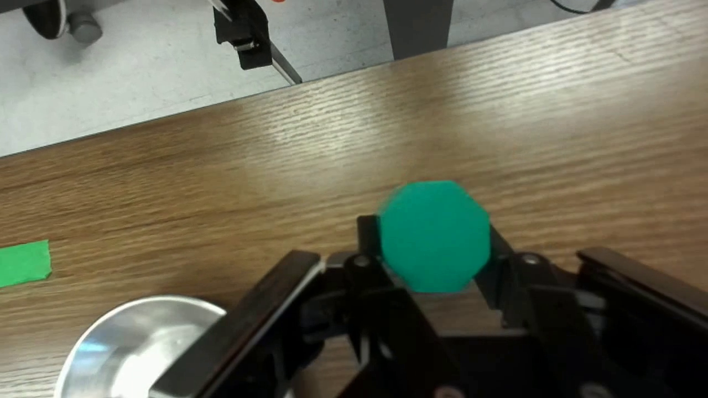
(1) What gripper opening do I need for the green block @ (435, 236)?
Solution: 3.7 cm or so.
